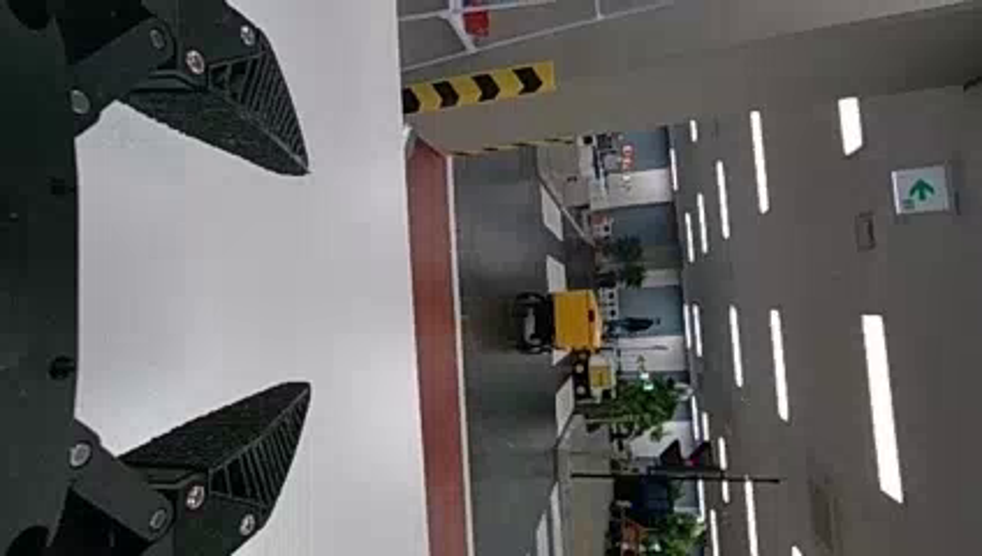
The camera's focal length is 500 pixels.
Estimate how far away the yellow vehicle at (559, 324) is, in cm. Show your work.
Actual span ≈ 52.8 cm
Edges: (559, 293), (559, 348)
Span in pixels = 348 - 293 = 55 px
Distance = focal length × actual span / span in pixels = 500 × 52.8 / 55 = 480.0 cm
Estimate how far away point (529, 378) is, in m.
5.219
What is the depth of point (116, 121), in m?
0.247
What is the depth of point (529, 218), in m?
5.947
